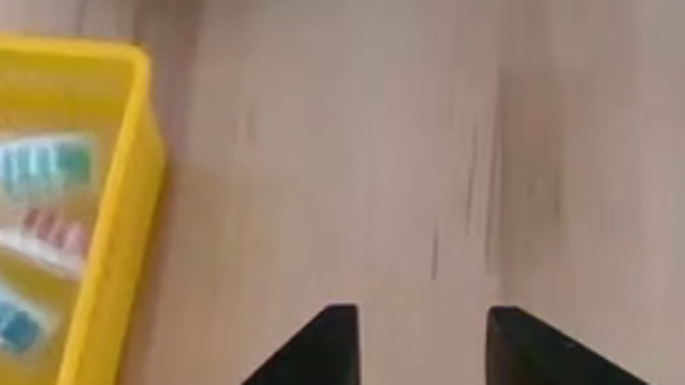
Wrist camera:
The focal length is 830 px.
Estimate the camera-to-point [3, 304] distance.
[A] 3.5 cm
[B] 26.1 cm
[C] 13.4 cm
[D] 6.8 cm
[B] 26.1 cm

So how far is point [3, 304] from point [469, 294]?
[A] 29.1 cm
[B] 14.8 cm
[B] 14.8 cm

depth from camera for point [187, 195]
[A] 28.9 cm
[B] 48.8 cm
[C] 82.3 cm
[A] 28.9 cm

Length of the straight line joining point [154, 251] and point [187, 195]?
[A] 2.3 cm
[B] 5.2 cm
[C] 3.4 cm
[A] 2.3 cm

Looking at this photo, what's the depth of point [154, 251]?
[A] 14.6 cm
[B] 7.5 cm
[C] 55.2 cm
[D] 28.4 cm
[D] 28.4 cm

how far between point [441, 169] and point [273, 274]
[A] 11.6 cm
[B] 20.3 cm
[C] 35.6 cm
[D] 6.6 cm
[D] 6.6 cm

